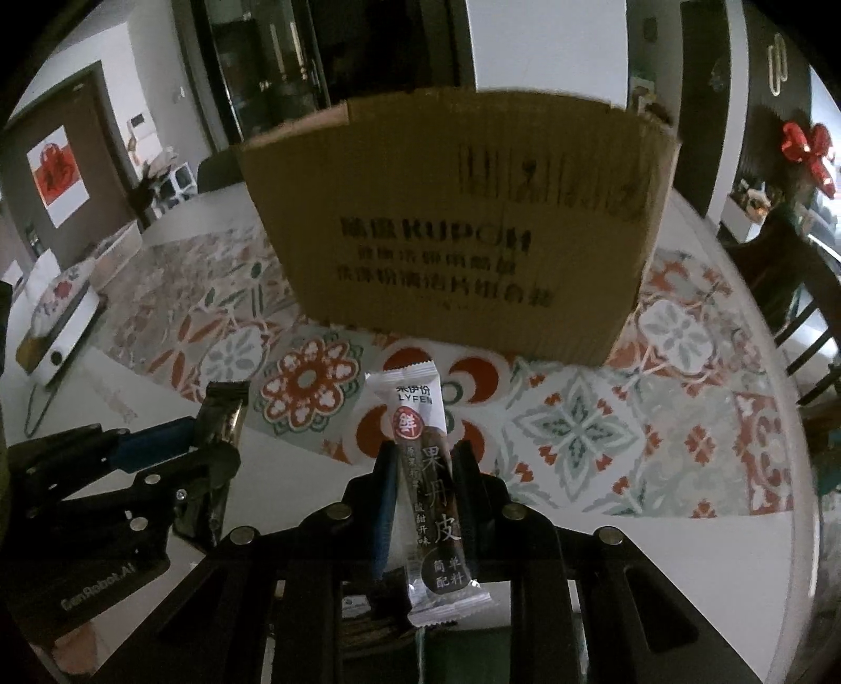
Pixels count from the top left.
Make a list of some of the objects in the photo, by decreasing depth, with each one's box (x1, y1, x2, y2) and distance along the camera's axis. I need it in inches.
- black wooden chair: [197, 147, 243, 194]; 27.3 in
- patterned table runner: [93, 225, 792, 518]; 6.3 in
- brown cardboard box: [240, 89, 679, 365]; 5.1 in

